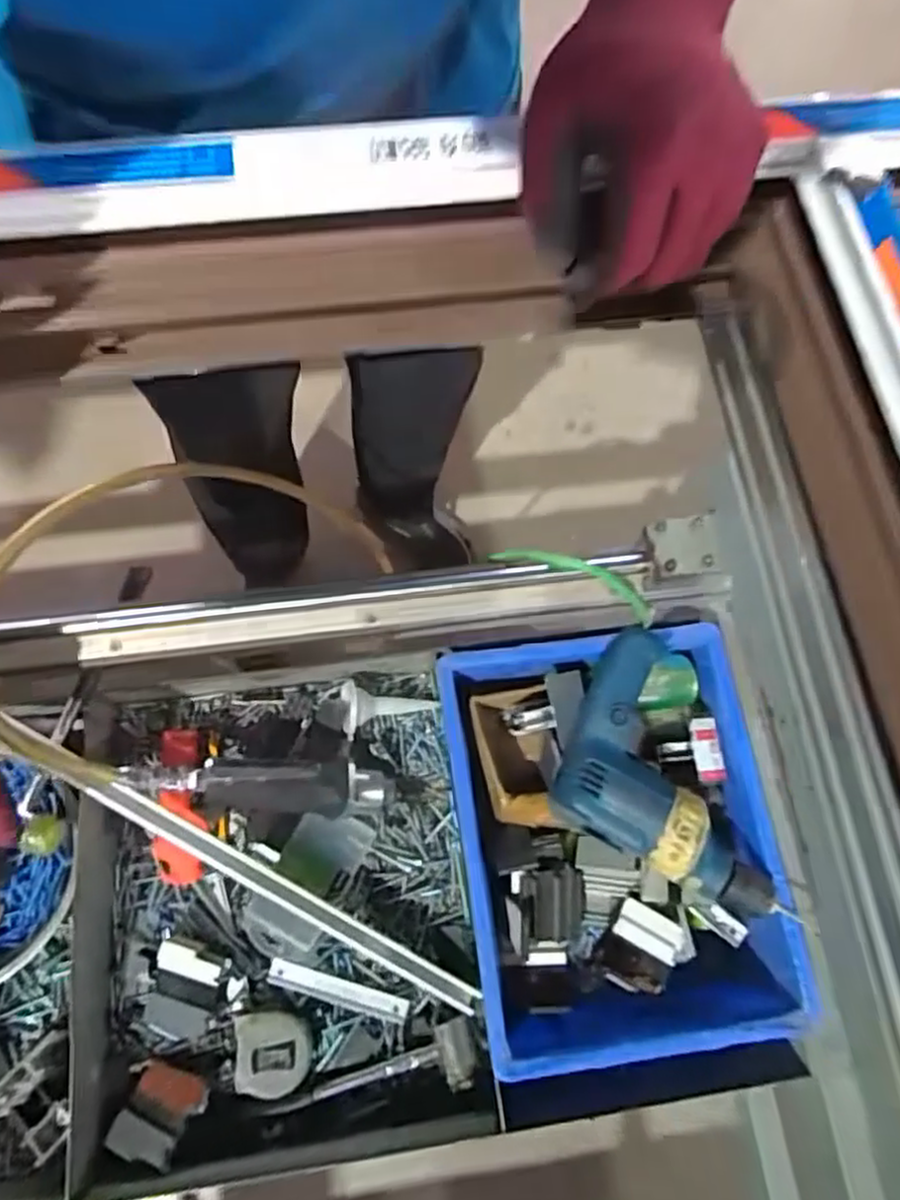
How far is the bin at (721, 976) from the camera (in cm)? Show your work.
Opposite edges: (597, 635), (658, 1060)
True span ≈ 39.4 cm
Span in the image = √((658 − 597)² + (1060 − 635)²) = 429 px
Focal length ≈ 710 px
Distance from the camera = focal length × true span ÷ span in the image = 710 × 39.4 ÷ 429 = 65.2 cm
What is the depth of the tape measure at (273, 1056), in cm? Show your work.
Opposite edges: (272, 1011), (272, 1101)
True span ≈ 7.8 cm
Span in the image = 1101 − 1011 = 90 px
Distance from the camera = focal length × true span ÷ span in the image = 710 × 7.8 ÷ 90 = 61.5 cm
